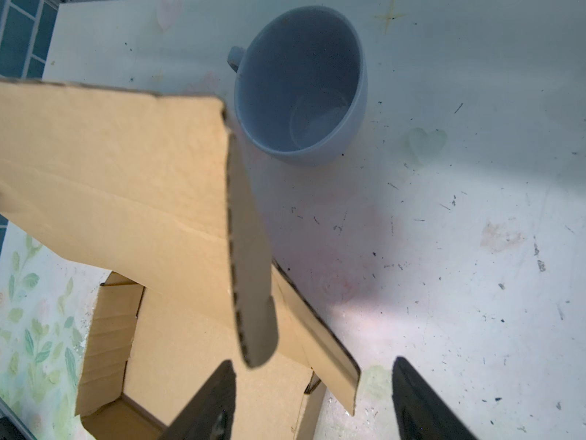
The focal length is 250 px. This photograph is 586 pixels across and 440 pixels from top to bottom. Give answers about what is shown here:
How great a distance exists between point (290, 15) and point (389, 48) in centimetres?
11.4

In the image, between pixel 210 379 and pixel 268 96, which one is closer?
pixel 210 379

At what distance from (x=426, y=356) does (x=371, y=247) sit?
0.104m

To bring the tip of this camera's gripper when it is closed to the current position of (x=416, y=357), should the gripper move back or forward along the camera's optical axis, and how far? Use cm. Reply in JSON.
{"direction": "forward", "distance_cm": 12.7}

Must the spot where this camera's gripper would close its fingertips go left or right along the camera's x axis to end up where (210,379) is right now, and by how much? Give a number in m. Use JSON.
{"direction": "left", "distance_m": 0.033}

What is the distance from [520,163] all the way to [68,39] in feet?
2.496

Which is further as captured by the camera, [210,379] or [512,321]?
[512,321]

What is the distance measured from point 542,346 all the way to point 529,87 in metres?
0.206

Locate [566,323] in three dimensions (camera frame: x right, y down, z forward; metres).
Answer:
(0.218, 0.077, 0.181)

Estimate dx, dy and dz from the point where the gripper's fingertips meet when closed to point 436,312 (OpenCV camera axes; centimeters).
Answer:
(12.6, 2.5, 12.4)

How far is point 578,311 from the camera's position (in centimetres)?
17.9

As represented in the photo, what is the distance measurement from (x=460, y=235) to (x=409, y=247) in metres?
0.045

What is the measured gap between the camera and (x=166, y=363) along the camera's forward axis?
33.4 centimetres

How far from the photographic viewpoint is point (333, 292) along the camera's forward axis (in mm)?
257

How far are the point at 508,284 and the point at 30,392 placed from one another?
2.396ft

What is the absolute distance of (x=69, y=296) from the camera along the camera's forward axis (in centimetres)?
43.6

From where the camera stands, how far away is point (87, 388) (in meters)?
0.319

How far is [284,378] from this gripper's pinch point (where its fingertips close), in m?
0.205

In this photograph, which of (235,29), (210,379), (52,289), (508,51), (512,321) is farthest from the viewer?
(52,289)

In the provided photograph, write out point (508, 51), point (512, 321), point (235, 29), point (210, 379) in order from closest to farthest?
1. point (210, 379)
2. point (512, 321)
3. point (508, 51)
4. point (235, 29)

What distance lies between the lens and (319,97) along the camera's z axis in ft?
0.917

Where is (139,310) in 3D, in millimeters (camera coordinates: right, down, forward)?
(-216, 120, 361)

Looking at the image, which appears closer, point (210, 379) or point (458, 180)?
point (210, 379)

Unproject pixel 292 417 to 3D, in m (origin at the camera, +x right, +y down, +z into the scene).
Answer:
(0.000, 0.198, 0.259)

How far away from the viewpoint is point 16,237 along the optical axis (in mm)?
521

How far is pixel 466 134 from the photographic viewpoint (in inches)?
8.82

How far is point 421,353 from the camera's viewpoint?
219mm
